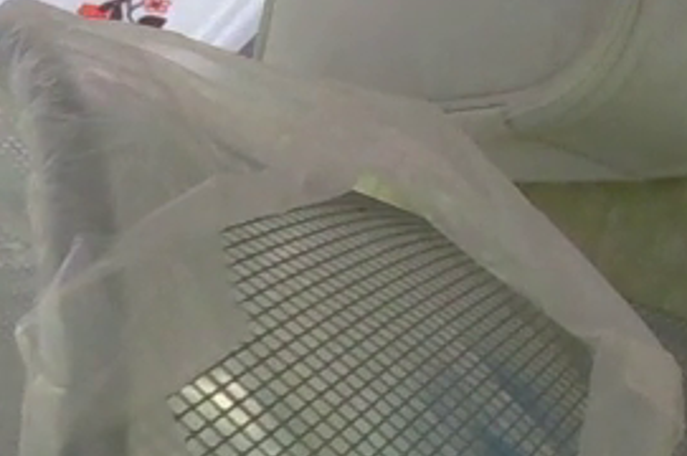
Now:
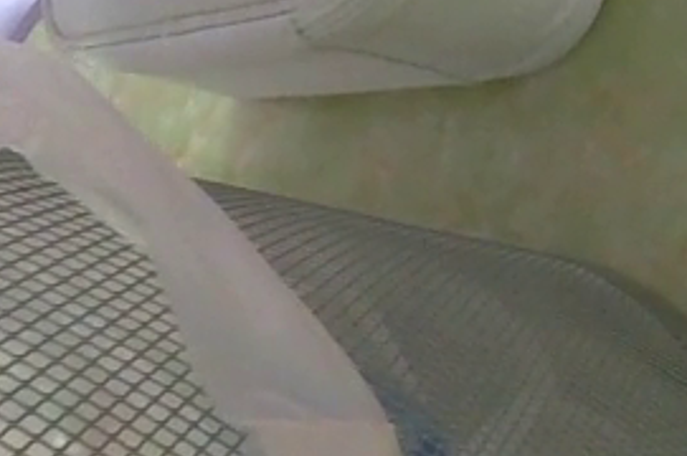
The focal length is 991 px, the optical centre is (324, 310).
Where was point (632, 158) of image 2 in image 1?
out of view
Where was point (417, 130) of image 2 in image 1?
[580, 218]
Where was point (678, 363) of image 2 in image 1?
out of view
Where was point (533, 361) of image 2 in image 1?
out of view
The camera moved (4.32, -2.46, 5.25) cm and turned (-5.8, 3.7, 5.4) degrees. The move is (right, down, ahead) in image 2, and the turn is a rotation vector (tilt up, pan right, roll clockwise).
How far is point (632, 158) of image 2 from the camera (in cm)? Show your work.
Match in image 1: out of view, so can't triangulate
Depth by eye ≈ 30.7 cm
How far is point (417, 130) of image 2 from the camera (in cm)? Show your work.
Match in image 1: (580, 218)
Lens distortion: small
With the camera's turn undone = (580, 218) rotated by (5.8, -3.7, -5.4) degrees = (502, 97)
Disparity in x = 502 - 417 = 85 px
Pixels from centre = 502 - 324 = 178 px
Depth = (focal length * move right - pixels from centre * move ahead) / disparity = (991 * 4.32 - 178 * 5.25) / 85 = (4281.12 - 934.5) / 85 = 3346.62 / 85 = 39.4 cm
